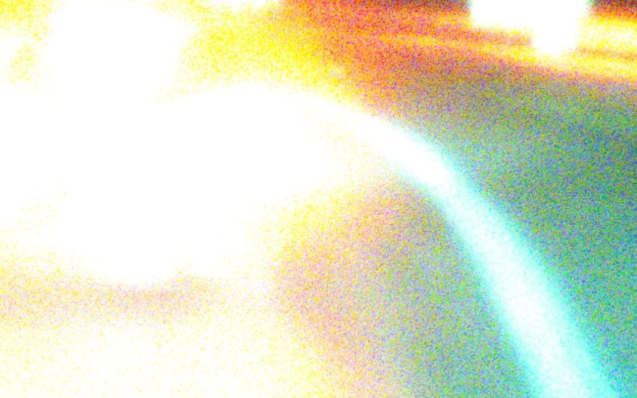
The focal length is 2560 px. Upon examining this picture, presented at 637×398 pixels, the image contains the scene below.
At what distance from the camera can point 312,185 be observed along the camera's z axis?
42.0 feet

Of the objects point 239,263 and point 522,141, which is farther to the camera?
point 522,141

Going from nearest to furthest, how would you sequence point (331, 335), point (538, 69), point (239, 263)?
point (331, 335)
point (239, 263)
point (538, 69)

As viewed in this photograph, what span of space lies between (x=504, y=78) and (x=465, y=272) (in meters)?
26.0

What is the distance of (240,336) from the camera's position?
40.0 ft

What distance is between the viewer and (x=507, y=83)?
40.5m

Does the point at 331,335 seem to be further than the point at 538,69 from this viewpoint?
No

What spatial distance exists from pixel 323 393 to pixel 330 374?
1.28 feet

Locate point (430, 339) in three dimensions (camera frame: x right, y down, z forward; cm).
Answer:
(52, 65, 1194)

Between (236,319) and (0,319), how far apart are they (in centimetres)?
115

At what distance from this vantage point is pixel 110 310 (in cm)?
1291

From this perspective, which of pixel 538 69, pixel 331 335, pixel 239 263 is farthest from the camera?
pixel 538 69

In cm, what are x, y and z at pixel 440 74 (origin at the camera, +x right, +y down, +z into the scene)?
(193, -196, 4047)

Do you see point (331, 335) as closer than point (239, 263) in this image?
Yes

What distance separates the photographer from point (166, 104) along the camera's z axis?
504 inches

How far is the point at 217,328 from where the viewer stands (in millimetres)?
12505

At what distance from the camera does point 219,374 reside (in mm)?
10985

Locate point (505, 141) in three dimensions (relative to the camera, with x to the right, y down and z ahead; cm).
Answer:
(295, -91, 4048)

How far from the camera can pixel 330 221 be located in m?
12.8

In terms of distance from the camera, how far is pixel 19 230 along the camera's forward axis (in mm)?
12714

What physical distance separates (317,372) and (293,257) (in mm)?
2068

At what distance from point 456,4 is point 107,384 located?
3003 cm

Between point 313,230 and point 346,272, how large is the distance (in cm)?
26
